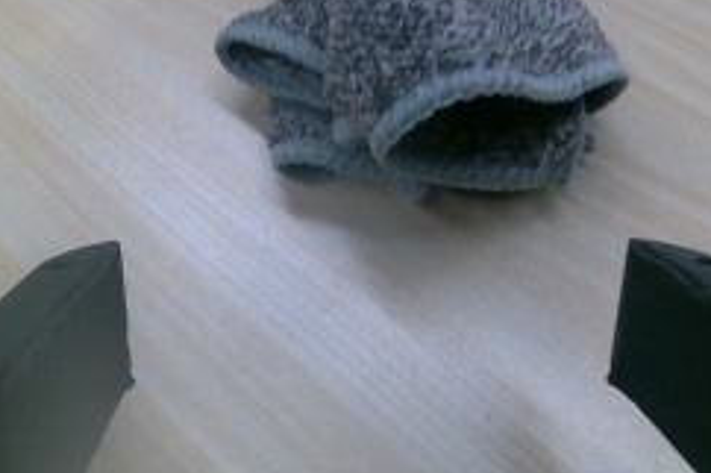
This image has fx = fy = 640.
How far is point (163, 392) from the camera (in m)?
0.142
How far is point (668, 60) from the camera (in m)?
0.172
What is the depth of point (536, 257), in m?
0.149
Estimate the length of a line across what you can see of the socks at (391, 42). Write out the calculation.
True span ≈ 9.3 cm
Opposite edges: (215, 42), (609, 42)
Span in pixels = 609 − 215 = 394 px
